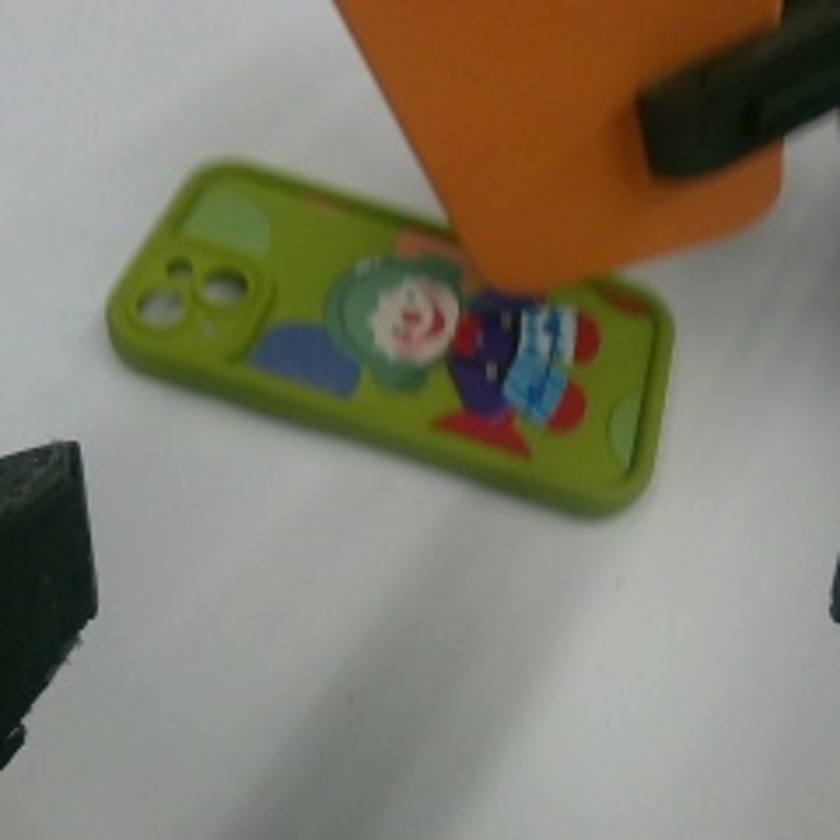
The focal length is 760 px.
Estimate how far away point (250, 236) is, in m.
0.220
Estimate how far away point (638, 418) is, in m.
0.202
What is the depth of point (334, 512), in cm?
19.1
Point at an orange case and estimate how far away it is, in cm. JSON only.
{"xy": [512, 78], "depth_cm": 14.7}
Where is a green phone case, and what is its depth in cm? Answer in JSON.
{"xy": [299, 302], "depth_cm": 21.0}
